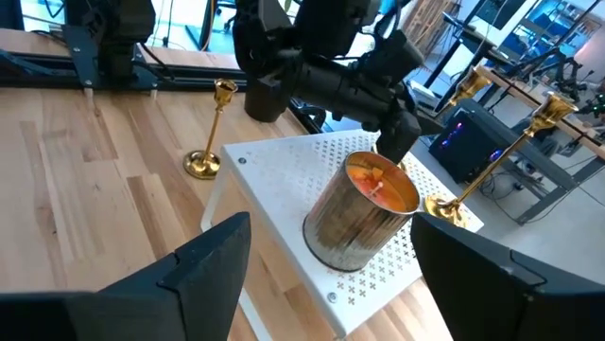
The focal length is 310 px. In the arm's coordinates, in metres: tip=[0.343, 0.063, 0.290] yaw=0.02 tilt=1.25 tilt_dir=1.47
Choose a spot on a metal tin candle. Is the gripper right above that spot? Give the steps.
Metal tin candle: at (364, 213)
Where the gripper would land: below the image
Gap right in the image: about 0.066 m
Gap up in the image: about 0.094 m
Image right, in the arm's axes = (cos(yaw), sin(yaw)) = (cos(0.02), sin(0.02)) = (1.000, 0.020)
Image up, in the arm's axes = (-sin(yaw), cos(yaw)) = (-0.020, 1.000)
Move = gap right * image right + gap up * image up = 0.066 * (1.000, 0.020) + 0.094 * (-0.020, 1.000) = (0.064, 0.095) m
Goal = tip + move = (0.343, 0.063) + (0.064, 0.095) = (0.407, 0.158) m
Distance to move = sqrt(0.064^2 + 0.095^2) = 0.115 m
Lined up (within 0.02 m)? 0.115 >= 0.02, so no
